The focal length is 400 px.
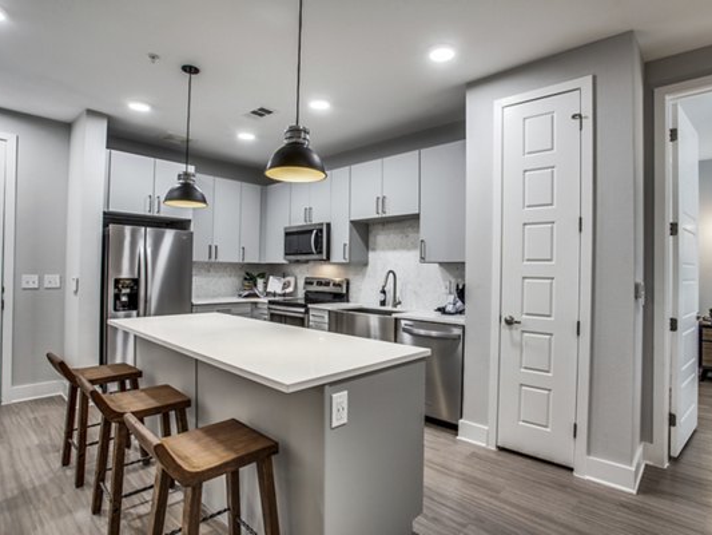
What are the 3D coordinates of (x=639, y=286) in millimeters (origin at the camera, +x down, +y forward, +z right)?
(119, 2441, 1744)

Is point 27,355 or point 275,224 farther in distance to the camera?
point 275,224

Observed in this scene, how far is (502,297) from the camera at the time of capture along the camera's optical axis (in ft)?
9.31

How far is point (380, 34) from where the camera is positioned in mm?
2462

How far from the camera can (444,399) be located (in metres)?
3.26

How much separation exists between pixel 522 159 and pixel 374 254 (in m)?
2.20

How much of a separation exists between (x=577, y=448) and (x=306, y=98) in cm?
327

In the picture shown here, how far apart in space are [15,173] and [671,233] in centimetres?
558

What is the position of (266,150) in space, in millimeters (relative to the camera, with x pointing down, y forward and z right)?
(-1427, 4975, -1087)

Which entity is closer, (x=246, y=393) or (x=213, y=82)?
(x=246, y=393)

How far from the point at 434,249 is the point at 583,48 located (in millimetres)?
1842

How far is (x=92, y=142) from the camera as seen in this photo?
3.86 meters

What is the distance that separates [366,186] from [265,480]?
3.27m

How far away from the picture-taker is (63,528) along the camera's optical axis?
2041mm

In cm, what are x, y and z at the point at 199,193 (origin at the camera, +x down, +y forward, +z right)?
(-56, 307, -117)

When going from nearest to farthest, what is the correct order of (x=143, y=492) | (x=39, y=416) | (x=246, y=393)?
(x=246, y=393), (x=143, y=492), (x=39, y=416)

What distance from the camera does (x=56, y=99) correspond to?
359 cm

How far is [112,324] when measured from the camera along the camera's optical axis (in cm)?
283

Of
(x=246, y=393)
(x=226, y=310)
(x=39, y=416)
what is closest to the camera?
(x=246, y=393)

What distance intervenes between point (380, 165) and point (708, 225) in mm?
4536

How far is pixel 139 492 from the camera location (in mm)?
2185

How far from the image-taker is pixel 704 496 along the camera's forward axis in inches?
90.3

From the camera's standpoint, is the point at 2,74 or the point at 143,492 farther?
the point at 2,74
